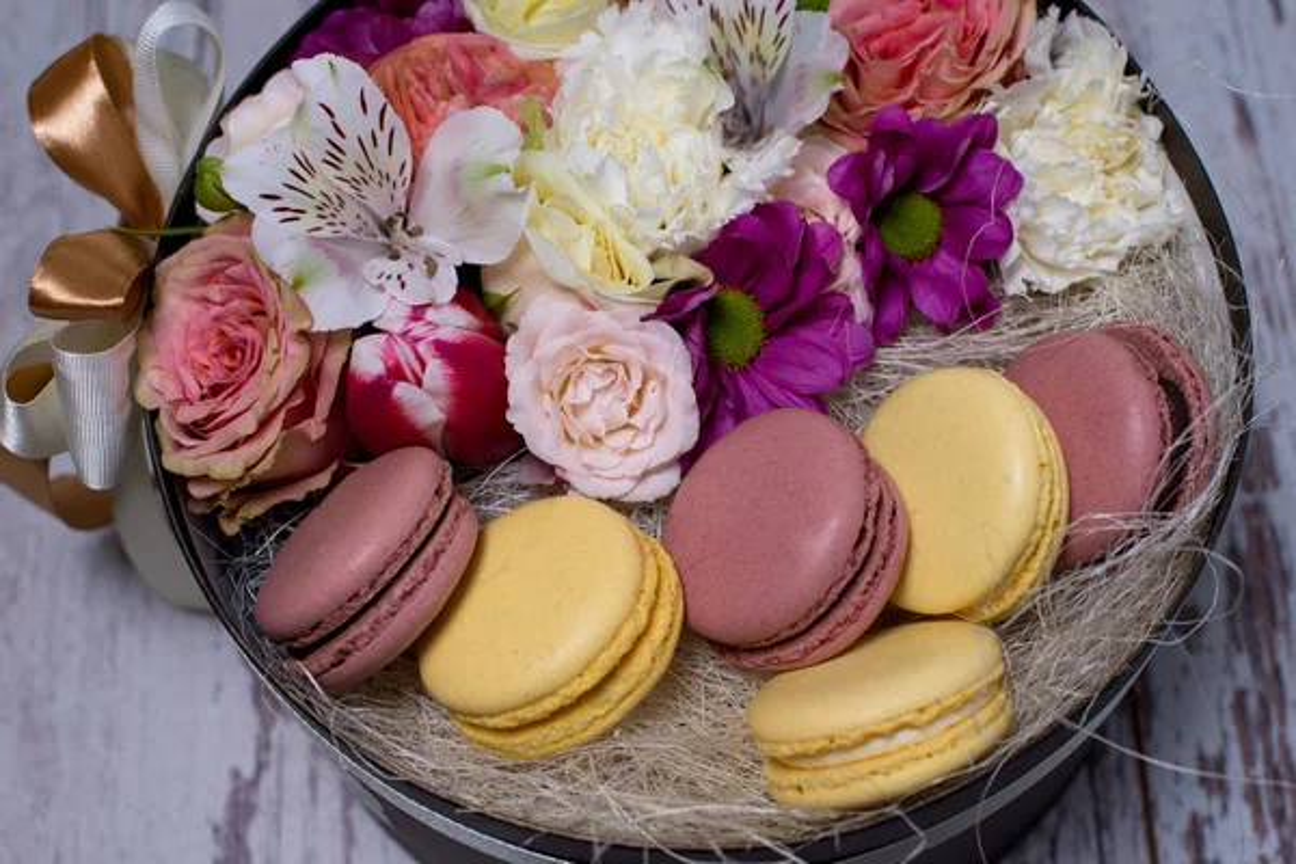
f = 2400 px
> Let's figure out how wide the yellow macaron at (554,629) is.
0.045 meters.
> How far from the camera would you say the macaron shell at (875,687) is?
0.385 meters.
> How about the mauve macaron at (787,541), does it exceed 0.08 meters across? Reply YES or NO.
NO.
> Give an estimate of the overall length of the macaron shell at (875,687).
0.042 meters.
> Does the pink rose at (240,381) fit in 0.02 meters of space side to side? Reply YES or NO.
NO.
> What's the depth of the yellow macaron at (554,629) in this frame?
0.399 meters.
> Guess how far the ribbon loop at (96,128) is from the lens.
0.436 meters.
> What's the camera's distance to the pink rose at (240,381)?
0.408 meters.
